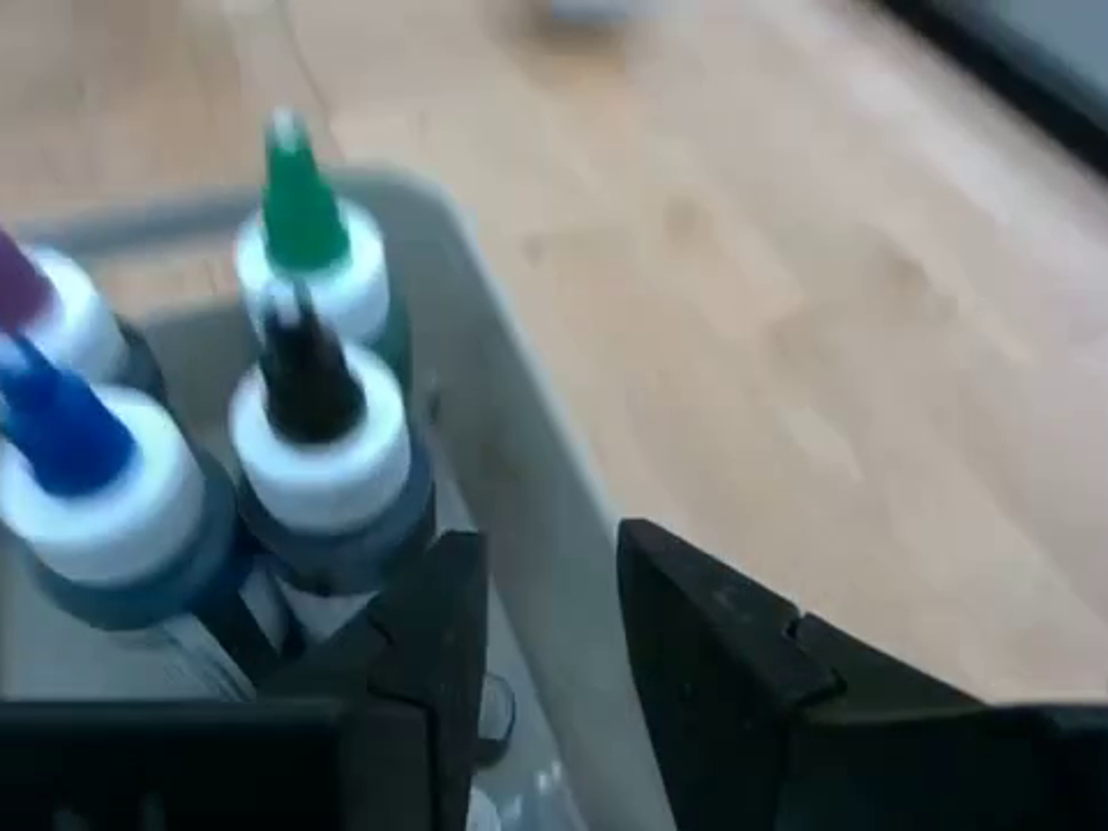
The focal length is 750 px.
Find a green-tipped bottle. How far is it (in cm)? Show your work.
Position in the image: (310, 243)
Edge pixels: (241, 285), (378, 238)
Apparent span = √((378 − 241)² + (285 − 238)²) = 145 px
Real span ≈ 2.6 cm
Depth = focal length × real span ÷ apparent span = 750 × 2.6 ÷ 145 = 13.4 cm
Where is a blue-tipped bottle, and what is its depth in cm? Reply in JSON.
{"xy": [111, 497], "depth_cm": 10.8}
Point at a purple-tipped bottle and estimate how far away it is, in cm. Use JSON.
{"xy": [8, 289], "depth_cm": 11.6}
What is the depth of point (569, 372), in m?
0.248
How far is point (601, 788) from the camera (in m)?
0.167
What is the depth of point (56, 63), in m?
0.333
